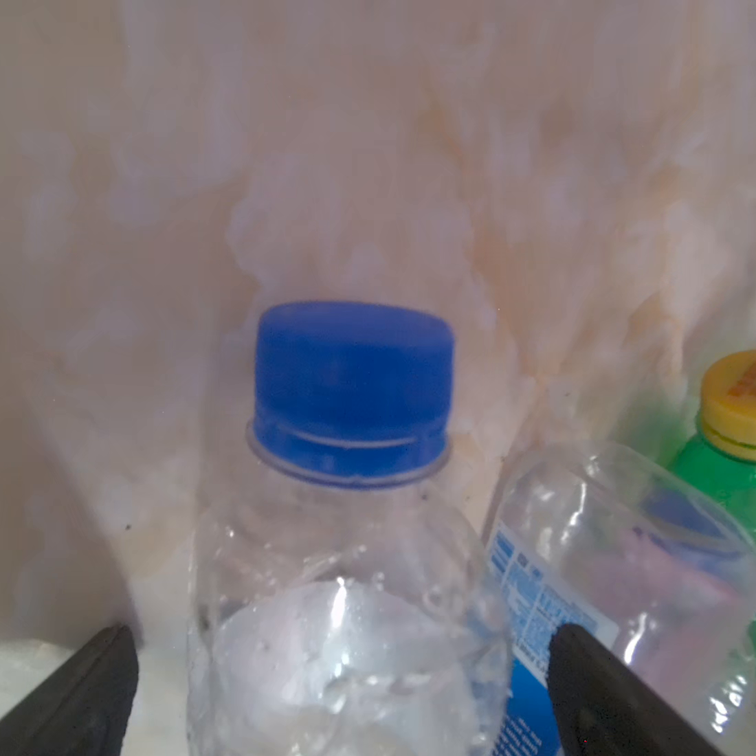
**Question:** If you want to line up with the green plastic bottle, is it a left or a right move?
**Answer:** right

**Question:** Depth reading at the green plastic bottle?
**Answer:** about 0.150 m

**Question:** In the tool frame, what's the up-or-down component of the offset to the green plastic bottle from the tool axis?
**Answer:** 0.002 m up

